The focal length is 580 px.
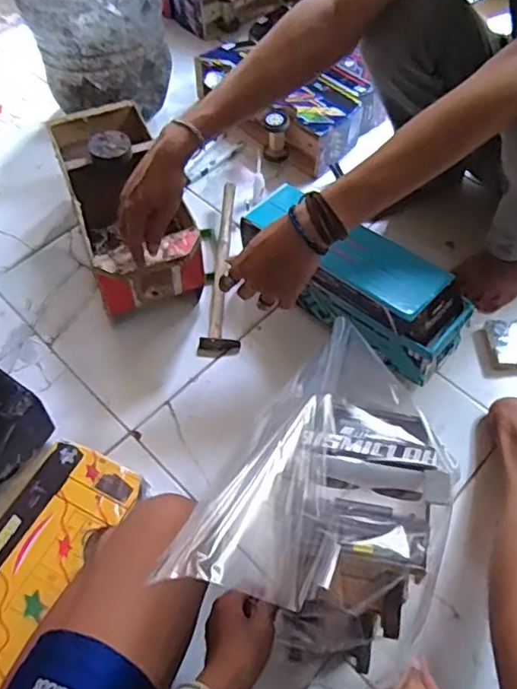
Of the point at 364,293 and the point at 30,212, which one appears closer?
the point at 364,293

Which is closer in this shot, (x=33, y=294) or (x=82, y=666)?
(x=82, y=666)

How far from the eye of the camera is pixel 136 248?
2.547 ft

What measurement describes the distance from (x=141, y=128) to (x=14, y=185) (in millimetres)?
301

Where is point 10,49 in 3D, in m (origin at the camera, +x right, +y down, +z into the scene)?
(-0.582, -0.693, 1.331)

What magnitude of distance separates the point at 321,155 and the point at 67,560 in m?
0.793

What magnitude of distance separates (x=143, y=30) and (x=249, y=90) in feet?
1.587

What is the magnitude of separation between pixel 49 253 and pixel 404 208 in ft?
2.152

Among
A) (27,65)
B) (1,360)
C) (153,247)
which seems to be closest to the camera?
(153,247)

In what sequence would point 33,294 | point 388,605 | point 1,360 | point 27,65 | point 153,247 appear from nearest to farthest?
point 388,605 < point 153,247 < point 1,360 < point 33,294 < point 27,65

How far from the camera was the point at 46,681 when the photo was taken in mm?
475

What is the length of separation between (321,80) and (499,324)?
1.906 feet

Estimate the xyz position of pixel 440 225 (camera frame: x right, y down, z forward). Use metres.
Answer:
(0.336, -0.220, 1.064)

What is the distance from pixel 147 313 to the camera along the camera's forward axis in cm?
96.3

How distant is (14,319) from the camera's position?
3.220ft

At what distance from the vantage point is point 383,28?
713 millimetres

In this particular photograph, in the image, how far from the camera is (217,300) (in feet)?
3.177

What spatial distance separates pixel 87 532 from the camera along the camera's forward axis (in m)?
0.695

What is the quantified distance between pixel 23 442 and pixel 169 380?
8.96 inches

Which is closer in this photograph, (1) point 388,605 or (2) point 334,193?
(1) point 388,605

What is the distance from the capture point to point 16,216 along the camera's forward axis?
3.561 ft

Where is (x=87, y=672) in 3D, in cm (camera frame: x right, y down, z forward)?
(-13.4, 25.5, 47.3)

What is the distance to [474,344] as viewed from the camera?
929 mm
